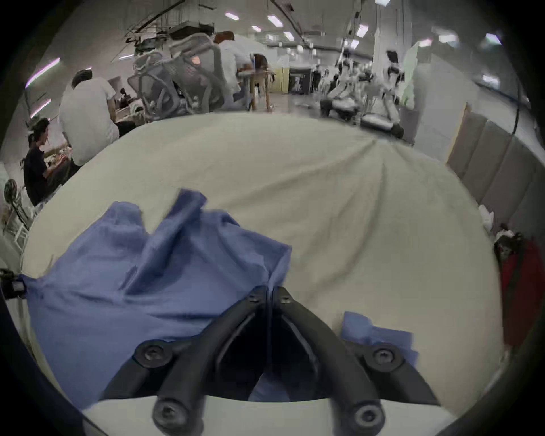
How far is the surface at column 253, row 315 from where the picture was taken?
Around 7.6 cm.
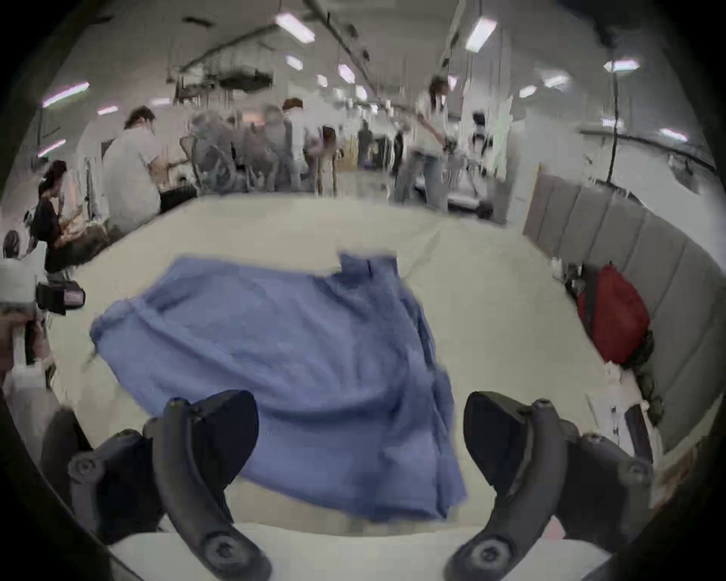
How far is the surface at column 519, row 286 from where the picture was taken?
Around 46.0 cm.
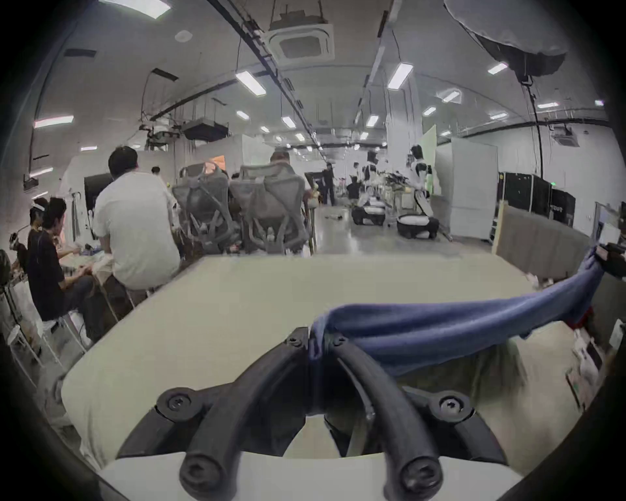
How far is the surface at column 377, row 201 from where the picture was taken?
Around 400.8 cm.
